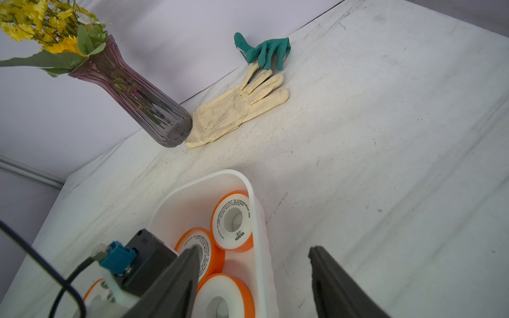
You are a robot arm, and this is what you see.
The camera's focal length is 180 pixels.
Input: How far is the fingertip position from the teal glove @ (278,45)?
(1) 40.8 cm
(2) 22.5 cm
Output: 1
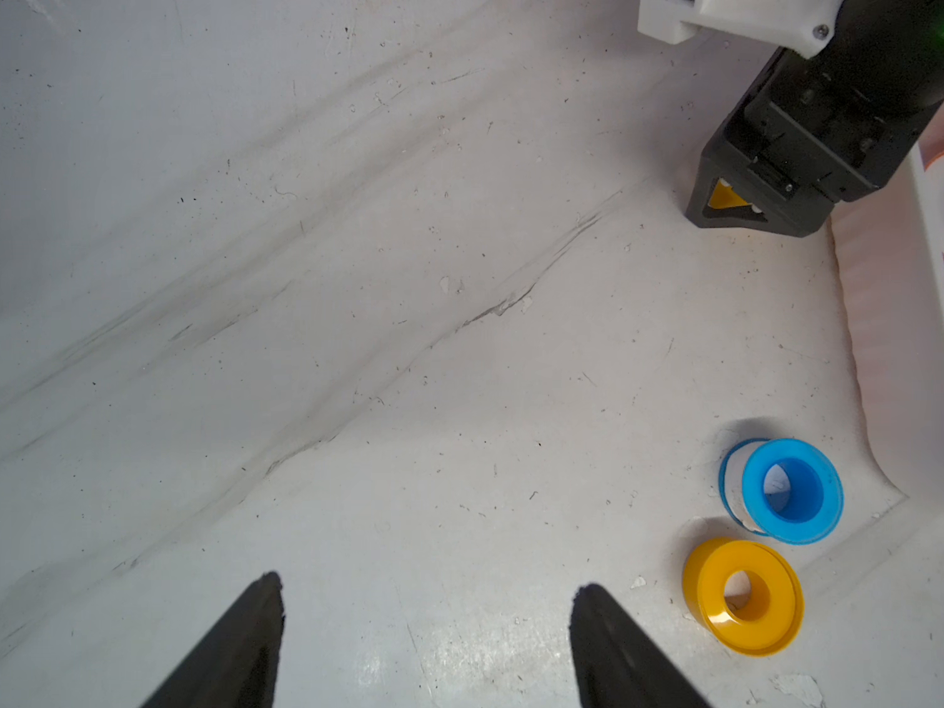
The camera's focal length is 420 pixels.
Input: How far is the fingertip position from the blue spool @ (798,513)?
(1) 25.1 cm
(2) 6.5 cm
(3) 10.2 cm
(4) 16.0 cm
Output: 1
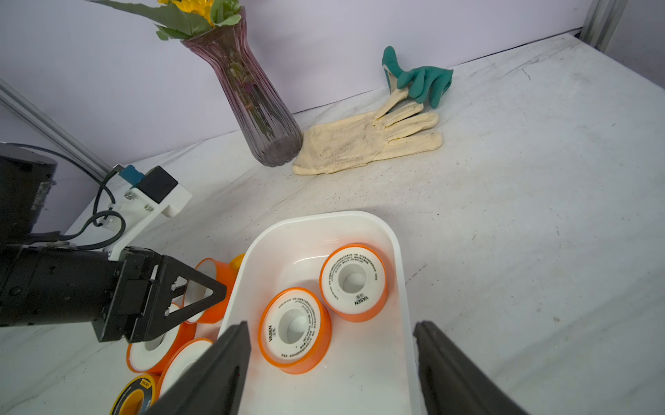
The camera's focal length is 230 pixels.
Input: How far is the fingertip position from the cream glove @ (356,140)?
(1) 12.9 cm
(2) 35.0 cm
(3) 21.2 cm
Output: 2
